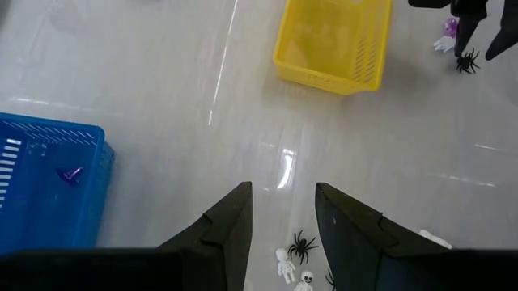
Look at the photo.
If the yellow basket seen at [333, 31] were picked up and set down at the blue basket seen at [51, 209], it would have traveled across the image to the left.
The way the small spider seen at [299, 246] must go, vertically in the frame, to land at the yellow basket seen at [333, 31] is up.
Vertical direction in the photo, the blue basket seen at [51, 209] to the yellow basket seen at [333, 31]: up.
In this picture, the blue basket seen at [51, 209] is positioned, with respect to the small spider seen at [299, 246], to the left.
